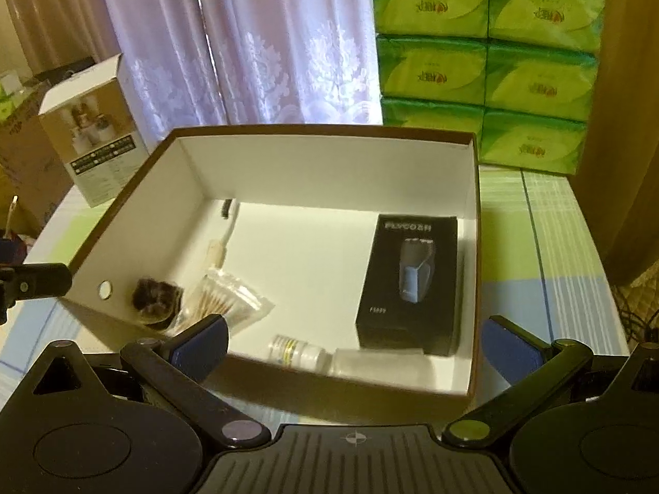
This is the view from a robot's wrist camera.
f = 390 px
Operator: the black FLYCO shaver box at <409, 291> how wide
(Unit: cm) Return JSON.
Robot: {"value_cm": 7.8}
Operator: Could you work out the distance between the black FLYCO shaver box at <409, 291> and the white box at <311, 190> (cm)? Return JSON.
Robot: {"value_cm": 18.1}
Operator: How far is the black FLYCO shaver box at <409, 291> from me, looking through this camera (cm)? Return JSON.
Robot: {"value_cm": 31.7}
